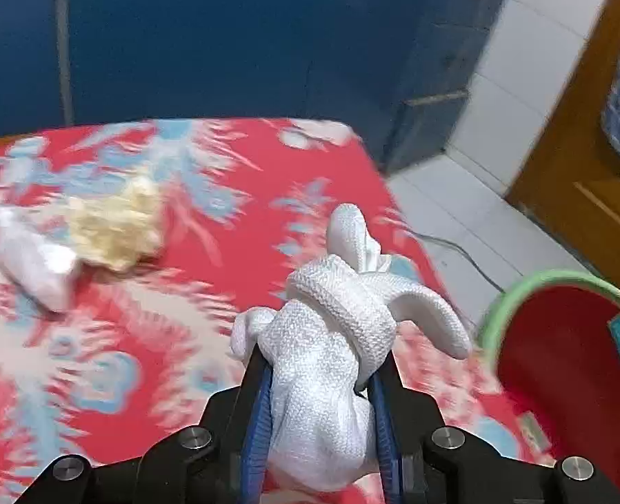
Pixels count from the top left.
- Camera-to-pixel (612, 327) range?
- 0.173 meters.
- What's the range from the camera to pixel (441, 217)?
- 1.259 meters.
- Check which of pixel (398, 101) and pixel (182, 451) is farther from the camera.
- Pixel (398, 101).
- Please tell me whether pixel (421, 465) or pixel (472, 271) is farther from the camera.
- Pixel (472, 271).
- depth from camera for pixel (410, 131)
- 1.223 meters.
